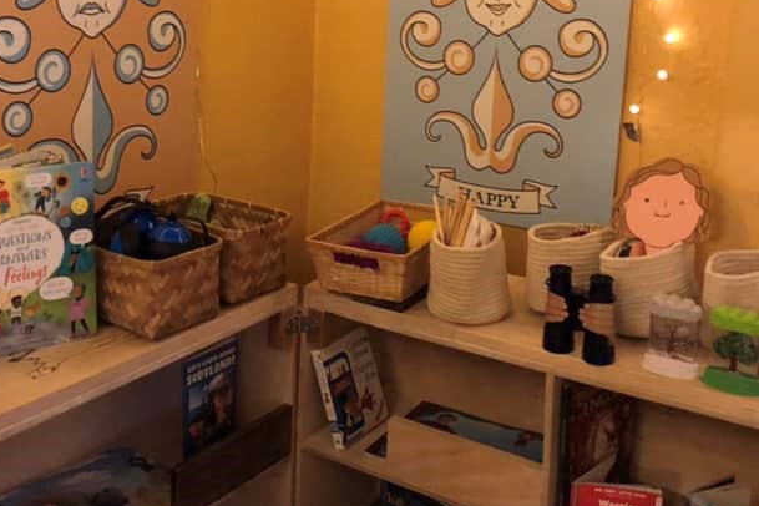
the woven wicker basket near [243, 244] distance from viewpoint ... 1.8 m
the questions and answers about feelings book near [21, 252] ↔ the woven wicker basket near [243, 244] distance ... 0.3 m
